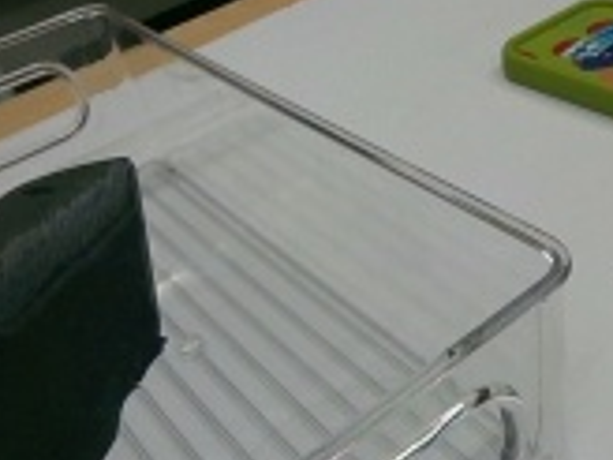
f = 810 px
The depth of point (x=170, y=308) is 292 mm.
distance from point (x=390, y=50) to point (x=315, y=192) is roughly 196 mm
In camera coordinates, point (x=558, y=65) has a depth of 342 mm.
